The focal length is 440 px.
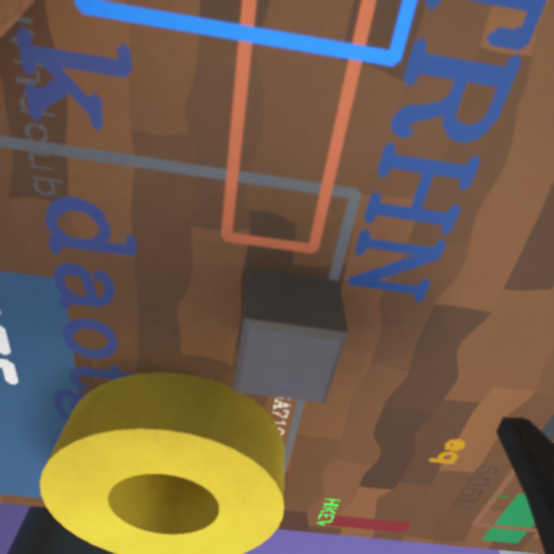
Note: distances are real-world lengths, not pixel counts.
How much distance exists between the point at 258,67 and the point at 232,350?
0.07 metres

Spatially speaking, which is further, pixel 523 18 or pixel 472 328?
pixel 472 328

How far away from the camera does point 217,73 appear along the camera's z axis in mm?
82

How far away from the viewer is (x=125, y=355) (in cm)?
12.2

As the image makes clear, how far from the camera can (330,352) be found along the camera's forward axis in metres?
0.09

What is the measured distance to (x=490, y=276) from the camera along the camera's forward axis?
0.10m

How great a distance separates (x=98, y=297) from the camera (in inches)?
4.36

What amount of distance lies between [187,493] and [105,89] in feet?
0.41

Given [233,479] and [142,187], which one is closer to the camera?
[142,187]

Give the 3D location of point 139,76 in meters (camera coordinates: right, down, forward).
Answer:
(-0.025, -0.037, 0.082)

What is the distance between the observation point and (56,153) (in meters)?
0.09

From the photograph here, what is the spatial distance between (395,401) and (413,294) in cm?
3.9

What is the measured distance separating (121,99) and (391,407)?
10.7 cm

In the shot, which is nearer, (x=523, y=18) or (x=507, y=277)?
(x=523, y=18)

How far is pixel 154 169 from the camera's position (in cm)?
9.2

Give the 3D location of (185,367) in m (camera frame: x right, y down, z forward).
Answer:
(-0.026, 0.025, 0.124)

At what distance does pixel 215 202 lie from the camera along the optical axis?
0.10 metres

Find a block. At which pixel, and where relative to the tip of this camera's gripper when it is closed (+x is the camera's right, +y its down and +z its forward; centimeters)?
[290, 336], offset (1.2, -1.9, -0.3)
